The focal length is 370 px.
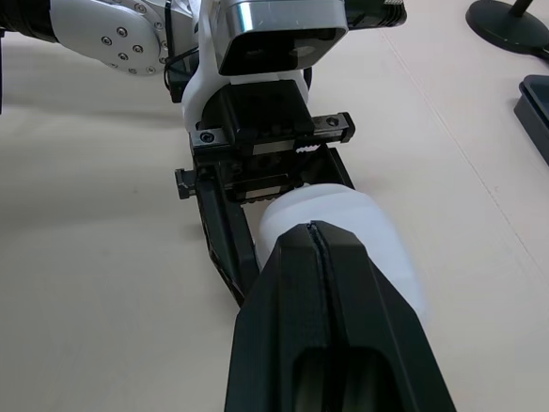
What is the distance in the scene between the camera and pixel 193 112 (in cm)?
16.7

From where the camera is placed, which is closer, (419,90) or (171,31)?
(171,31)

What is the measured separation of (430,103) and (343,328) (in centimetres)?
31.7

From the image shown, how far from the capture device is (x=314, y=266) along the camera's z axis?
0.071 m

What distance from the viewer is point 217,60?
0.130m

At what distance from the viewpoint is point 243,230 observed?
15.0 centimetres

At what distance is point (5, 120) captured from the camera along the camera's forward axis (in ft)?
0.833

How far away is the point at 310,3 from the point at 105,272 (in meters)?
0.173

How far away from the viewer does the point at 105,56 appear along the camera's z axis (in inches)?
8.74

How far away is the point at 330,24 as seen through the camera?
11.5 cm

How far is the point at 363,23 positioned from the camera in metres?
0.149

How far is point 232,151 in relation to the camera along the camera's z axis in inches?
6.06

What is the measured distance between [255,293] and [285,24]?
83 mm

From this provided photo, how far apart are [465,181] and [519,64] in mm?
207

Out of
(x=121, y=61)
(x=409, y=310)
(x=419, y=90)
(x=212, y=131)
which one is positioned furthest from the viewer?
(x=419, y=90)

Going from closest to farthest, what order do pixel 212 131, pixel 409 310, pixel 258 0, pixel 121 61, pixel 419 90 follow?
pixel 409 310, pixel 258 0, pixel 212 131, pixel 121 61, pixel 419 90

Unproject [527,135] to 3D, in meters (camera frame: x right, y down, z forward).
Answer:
(0.230, -0.064, 0.328)

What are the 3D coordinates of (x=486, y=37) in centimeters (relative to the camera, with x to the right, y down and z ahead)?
(23.6, -18.8, 40.4)

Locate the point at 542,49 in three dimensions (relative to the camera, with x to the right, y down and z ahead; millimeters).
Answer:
(297, -173, 400)

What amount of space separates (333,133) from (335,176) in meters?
0.019

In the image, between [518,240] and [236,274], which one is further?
[518,240]

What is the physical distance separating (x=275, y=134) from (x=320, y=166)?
0.035m
